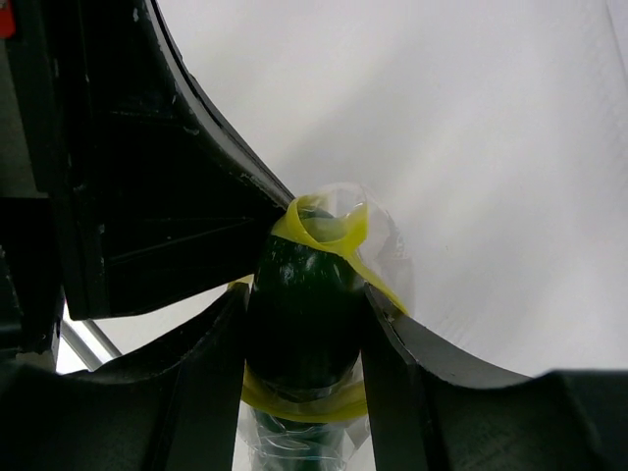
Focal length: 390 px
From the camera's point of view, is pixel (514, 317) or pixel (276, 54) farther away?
pixel (276, 54)
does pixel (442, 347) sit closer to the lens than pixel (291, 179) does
Yes
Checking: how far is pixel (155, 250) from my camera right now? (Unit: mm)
Around 107 mm.
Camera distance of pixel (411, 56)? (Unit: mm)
It's 292 mm away.
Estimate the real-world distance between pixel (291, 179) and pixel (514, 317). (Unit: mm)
About 181 mm, straight-line.
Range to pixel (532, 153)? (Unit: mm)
Roughly 269 mm from the viewpoint.
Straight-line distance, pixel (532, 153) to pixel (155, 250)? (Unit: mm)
Roughly 264 mm.
